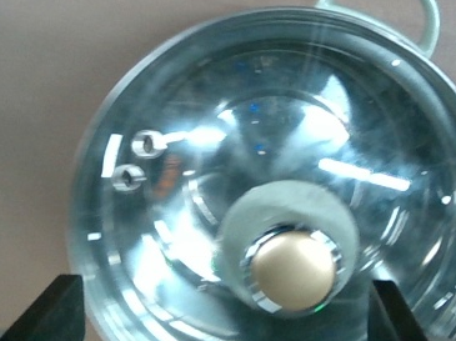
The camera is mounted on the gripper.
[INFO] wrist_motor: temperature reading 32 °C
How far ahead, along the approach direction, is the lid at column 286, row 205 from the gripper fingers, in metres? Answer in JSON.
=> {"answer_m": 0.060}
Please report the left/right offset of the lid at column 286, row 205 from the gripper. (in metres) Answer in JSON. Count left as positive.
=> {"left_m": -0.024}
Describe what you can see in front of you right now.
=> A pot with a clear glass lid sits on a plain brownish surface. The lid has a round gold-toned knob with a shiny rim, and a pale green handle shows at the top right. Two dark gripper fingertips are visible near the bottom of the view.
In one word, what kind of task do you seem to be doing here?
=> Grasping
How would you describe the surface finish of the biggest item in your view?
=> Clear, glossy glass with bright reflections
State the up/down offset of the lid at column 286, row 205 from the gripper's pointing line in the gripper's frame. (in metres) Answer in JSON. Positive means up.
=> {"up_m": 0.019}
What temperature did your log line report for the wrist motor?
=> The log reported a wrist motor temperature of 32 °C.
